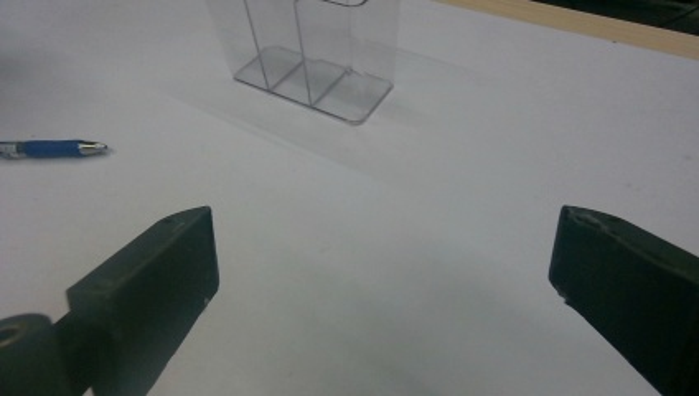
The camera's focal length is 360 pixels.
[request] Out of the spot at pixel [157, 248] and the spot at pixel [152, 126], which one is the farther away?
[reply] the spot at pixel [152, 126]
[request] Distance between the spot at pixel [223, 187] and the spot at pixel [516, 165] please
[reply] 19.2 cm
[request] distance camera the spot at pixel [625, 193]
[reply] 21.7 cm
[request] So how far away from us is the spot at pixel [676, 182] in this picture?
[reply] 22.0 cm
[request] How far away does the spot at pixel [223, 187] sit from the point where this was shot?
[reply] 23.3 cm
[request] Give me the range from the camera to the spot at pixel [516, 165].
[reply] 23.4 cm
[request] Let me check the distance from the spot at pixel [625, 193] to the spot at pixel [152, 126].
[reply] 32.7 cm
